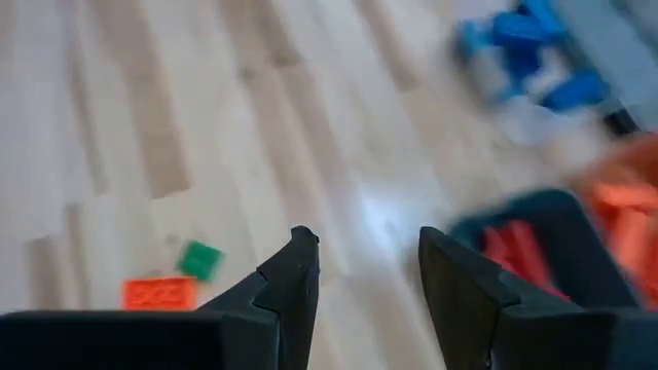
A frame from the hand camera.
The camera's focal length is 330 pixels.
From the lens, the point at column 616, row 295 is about 0.28 meters away.
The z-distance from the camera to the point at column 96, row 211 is 0.35 meters.
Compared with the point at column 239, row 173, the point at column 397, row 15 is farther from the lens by 0.07 meters.
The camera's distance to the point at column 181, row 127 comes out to 0.38 meters.
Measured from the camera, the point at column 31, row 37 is 0.41 meters away.
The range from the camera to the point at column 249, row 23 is 0.43 meters.
